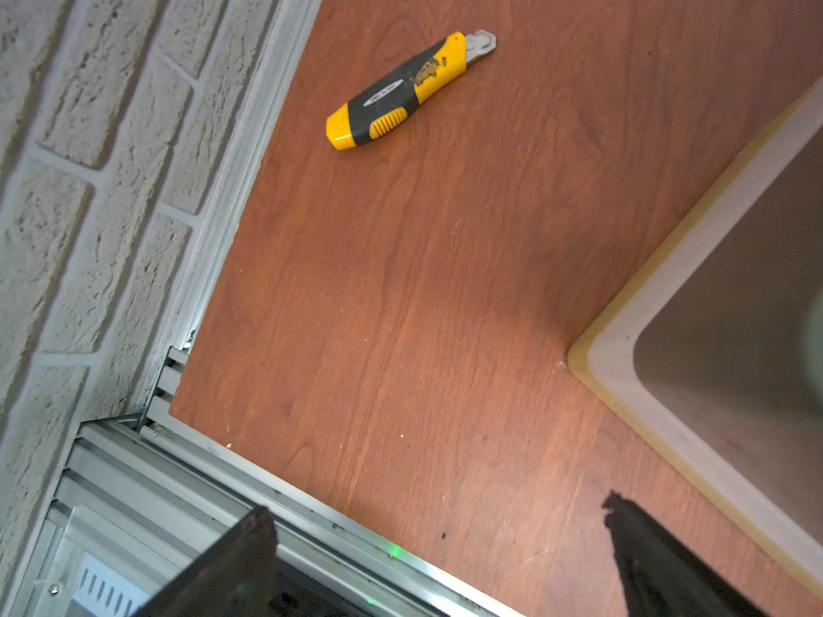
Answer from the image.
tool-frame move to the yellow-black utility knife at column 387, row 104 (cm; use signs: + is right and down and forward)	-4.9, -10.7, 26.8
